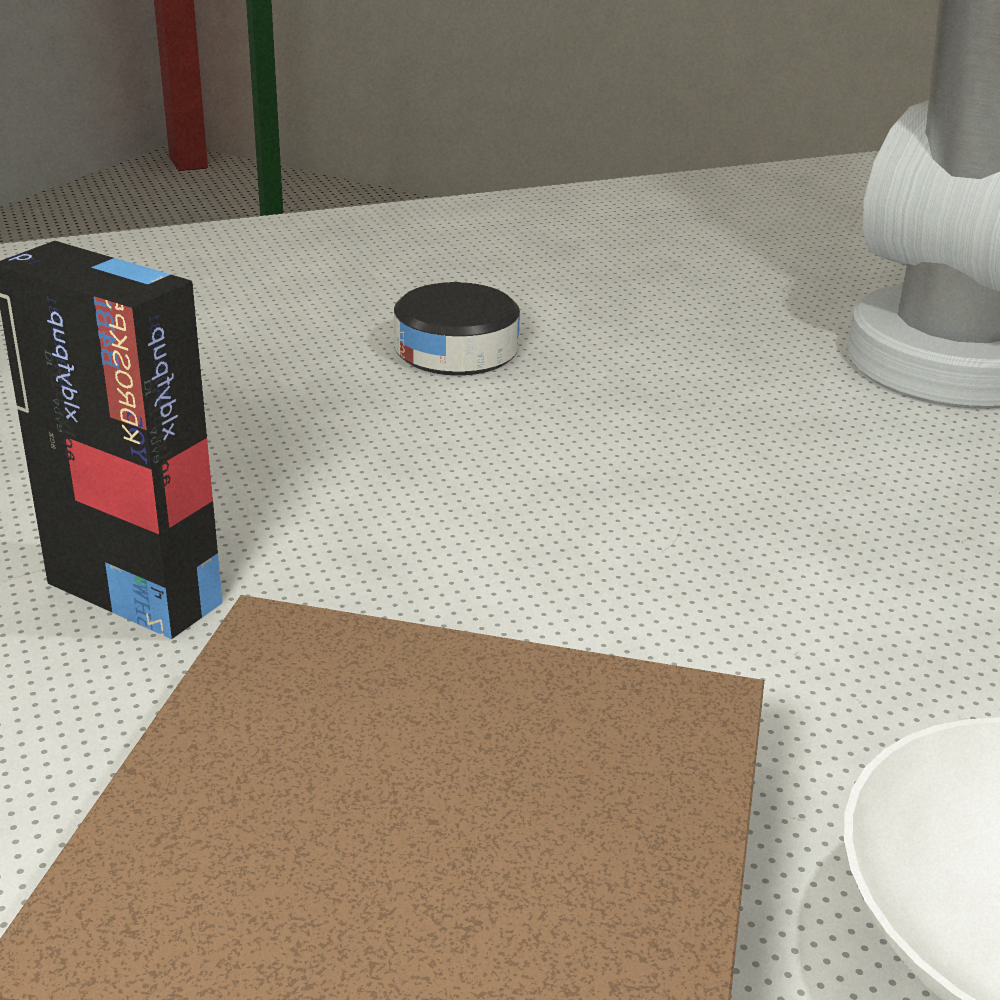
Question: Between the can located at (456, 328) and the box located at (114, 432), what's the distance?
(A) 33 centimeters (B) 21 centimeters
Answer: A

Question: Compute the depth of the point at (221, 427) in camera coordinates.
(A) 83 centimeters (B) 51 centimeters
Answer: A

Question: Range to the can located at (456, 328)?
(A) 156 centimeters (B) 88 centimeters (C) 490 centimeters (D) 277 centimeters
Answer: B

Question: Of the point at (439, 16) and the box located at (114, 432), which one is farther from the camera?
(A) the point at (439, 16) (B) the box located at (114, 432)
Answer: A

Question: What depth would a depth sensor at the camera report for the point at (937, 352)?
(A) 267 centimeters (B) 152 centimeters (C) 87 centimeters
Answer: C

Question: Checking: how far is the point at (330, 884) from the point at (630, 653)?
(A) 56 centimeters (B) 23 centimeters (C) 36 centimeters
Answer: B

